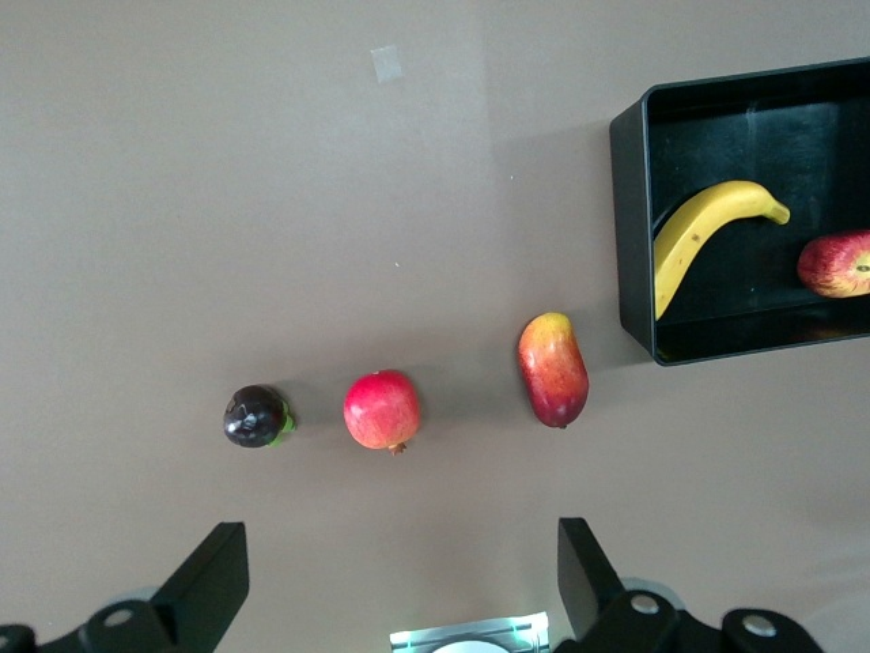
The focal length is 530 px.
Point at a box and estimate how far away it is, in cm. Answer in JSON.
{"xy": [634, 233], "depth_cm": 48.6}
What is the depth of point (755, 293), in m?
0.570
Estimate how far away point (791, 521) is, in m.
0.638
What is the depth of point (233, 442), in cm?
57.6
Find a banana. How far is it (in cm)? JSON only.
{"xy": [693, 238], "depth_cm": 51.7}
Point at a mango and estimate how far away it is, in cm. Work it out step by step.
Pixel: (555, 369)
Edge pixels: (536, 317), (570, 422)
Span in the image = sqrt((570 - 536)^2 + (422 - 317)^2) = 110 px
Real span: about 11.2 cm
Distance from the camera = focal length * real span / span in the image = 530 * 11.2 / 110 = 54.0 cm
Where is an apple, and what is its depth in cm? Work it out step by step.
Pixel: (840, 264)
Edge pixels: (833, 236), (833, 298)
Span in the image = 298 - 236 = 62 px
Real span: about 6.2 cm
Distance from the camera = focal length * real span / span in the image = 530 * 6.2 / 62 = 53.0 cm
